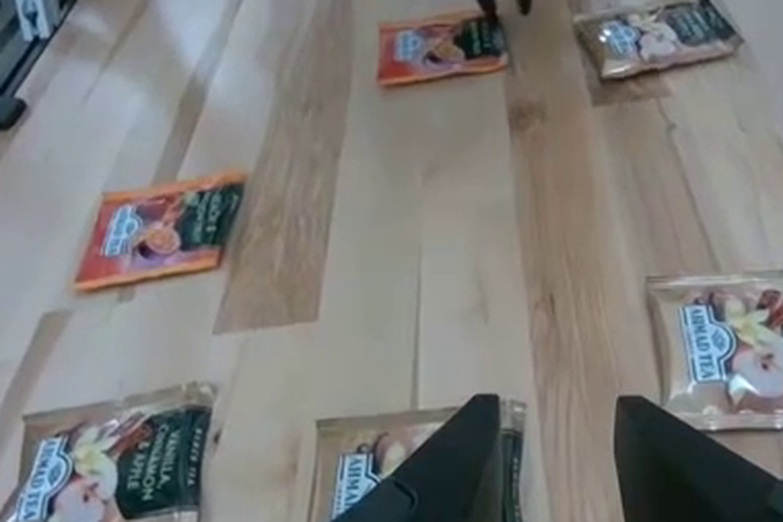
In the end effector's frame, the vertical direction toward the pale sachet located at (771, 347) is down.
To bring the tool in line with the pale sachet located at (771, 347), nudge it right.
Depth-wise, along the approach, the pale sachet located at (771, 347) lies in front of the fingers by 11.9 cm.
